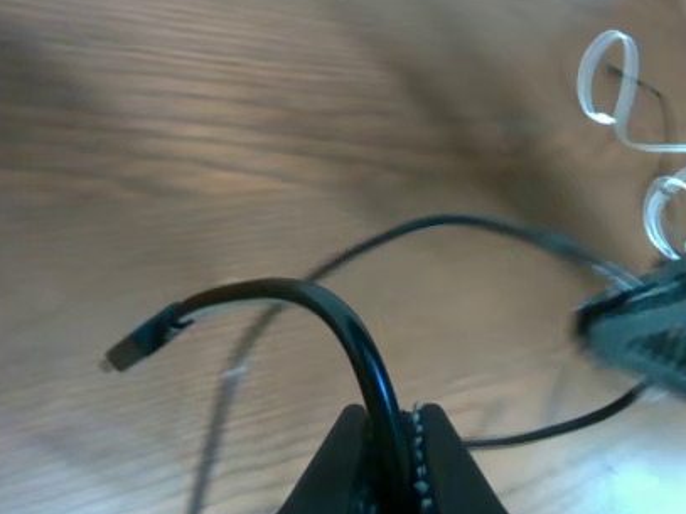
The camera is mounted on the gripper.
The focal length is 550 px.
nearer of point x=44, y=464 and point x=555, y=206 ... Point x=44, y=464
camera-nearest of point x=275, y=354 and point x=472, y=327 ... Point x=275, y=354
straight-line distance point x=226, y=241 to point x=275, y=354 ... 7.2 centimeters
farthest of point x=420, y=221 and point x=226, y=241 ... Point x=420, y=221
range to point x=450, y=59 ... 47.1 centimeters
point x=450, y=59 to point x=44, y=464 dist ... 41.0 centimeters
